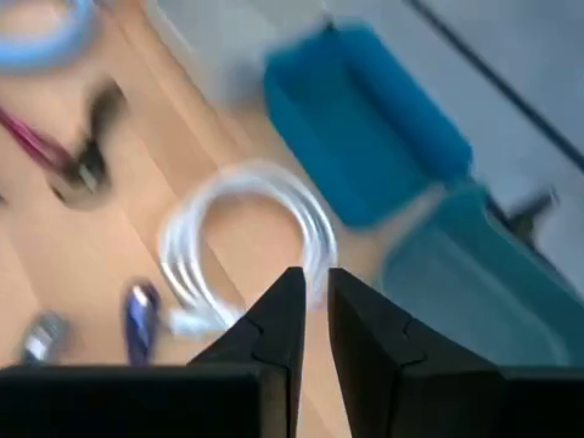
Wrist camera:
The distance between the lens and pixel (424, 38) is 170.2 centimeters.
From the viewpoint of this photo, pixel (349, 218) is 36.2 centimeters away.
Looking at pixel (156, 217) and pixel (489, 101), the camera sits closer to pixel (156, 217).
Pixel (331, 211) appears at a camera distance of 38.6 centimeters.
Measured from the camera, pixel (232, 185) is 38.0 centimeters away.
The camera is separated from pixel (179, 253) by 34.2 centimeters.
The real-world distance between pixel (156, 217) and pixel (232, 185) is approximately 7.7 centimeters.
